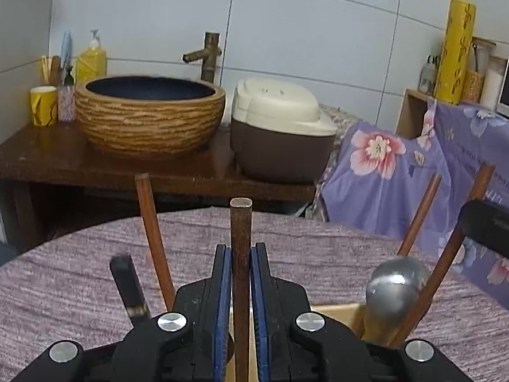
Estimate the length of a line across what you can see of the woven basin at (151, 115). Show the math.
True size: about 34.5 cm
Edges: (74, 115), (221, 120)
Size in pixels = sqrt((221 - 74)^2 + (120 - 115)^2) = 147 px
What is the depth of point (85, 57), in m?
0.95
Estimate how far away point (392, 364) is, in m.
0.07
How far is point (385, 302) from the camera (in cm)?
19.2
